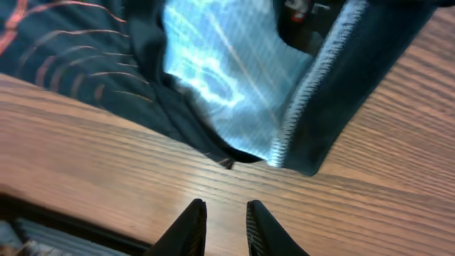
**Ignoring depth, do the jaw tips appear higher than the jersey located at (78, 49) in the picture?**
No

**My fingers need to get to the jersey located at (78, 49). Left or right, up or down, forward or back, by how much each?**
Left: 3.4 in, up: 2.2 in, forward: 2.7 in

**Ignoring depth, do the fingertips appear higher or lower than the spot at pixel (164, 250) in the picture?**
Higher

